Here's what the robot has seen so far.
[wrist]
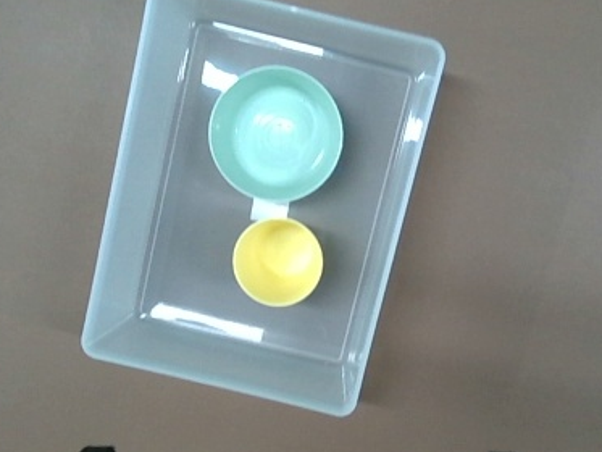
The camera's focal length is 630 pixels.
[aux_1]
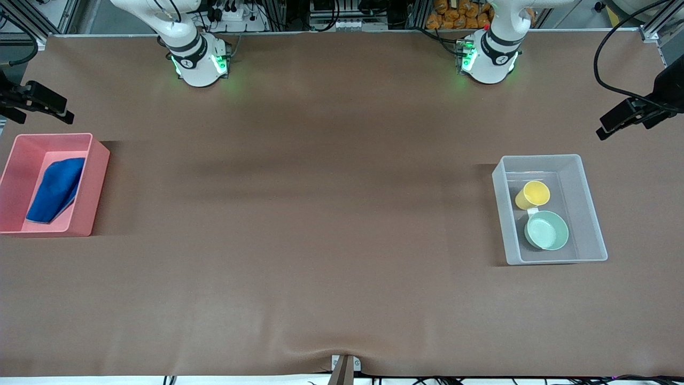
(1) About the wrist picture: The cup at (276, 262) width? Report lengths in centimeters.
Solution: 7.9 cm
